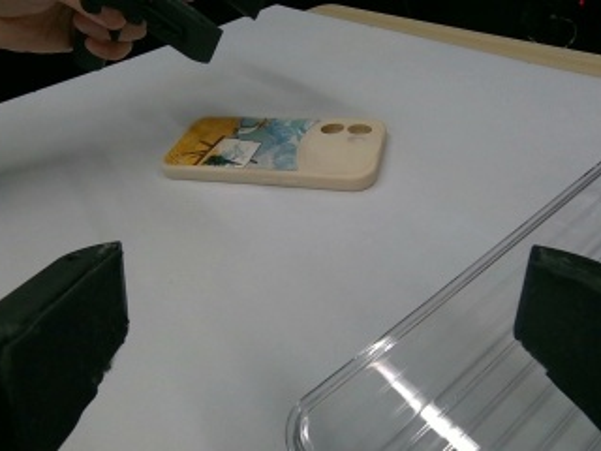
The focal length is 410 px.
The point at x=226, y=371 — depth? 19.0 centimetres
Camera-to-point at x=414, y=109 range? 32.9 centimetres
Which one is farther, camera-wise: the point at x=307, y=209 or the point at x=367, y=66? the point at x=367, y=66
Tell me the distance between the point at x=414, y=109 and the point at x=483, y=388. 22.5 centimetres
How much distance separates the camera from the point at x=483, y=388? 16.9 centimetres
